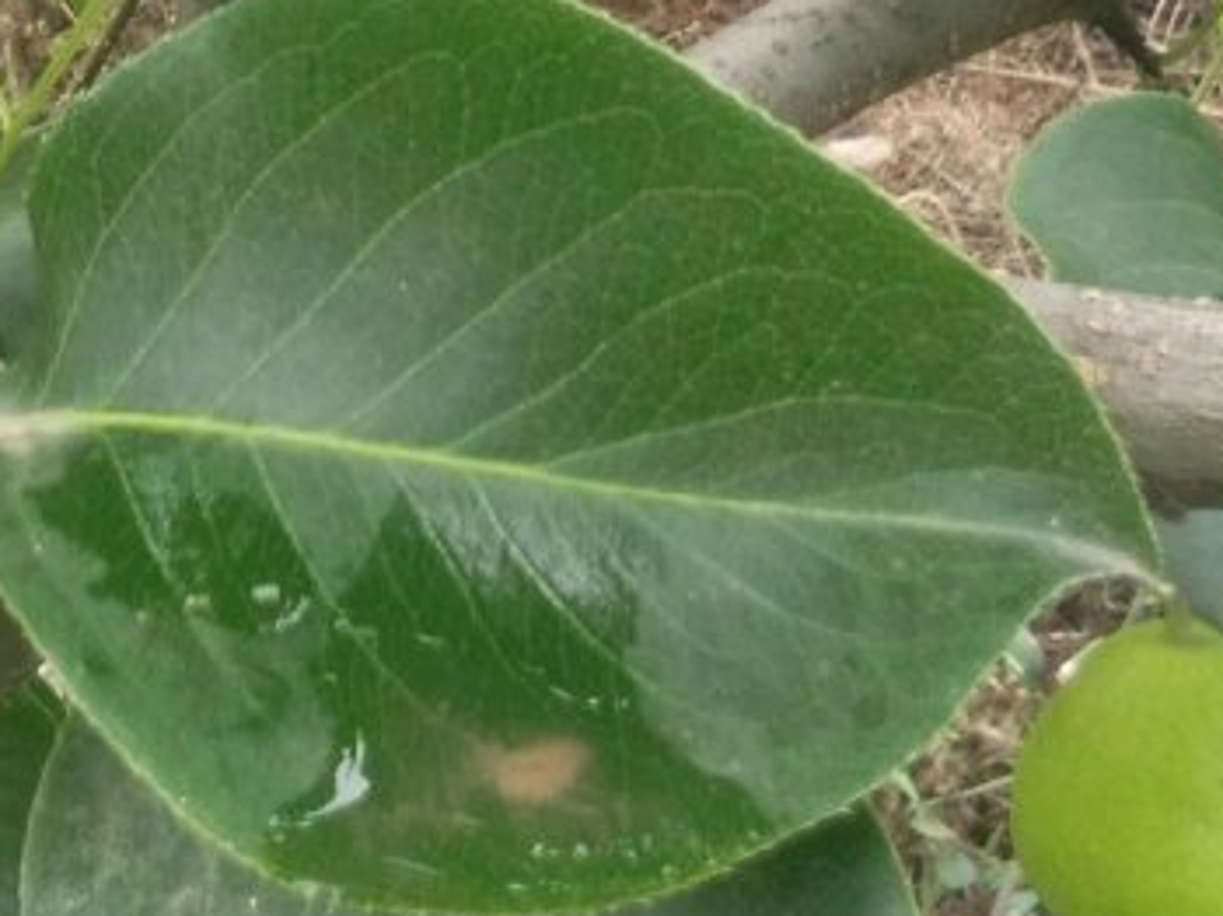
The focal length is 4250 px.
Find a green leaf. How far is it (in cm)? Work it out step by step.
Position in the image: (508, 456)
Opposite edges: (36, 344), (1144, 557)
Size in the image = √((1144 − 36)² + (557 − 344)²) = 1128 px
True size ≈ 10.6 cm
Distance = focal length × true size / size in the image = 4250 × 10.6 / 1128 = 39.9 cm
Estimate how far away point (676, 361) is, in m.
0.397
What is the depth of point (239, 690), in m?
0.404
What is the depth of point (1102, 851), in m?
0.591
